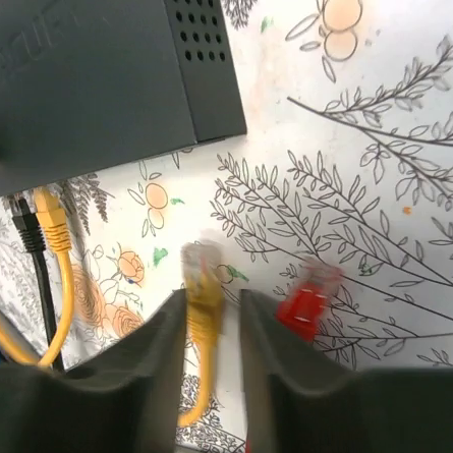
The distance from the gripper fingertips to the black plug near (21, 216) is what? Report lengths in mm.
125
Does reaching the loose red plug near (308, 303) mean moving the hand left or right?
right
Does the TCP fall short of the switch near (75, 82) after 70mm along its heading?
no
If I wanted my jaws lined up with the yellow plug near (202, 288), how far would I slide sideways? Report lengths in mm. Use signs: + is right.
-5
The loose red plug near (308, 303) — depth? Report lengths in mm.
126
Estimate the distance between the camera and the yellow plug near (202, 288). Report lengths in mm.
162
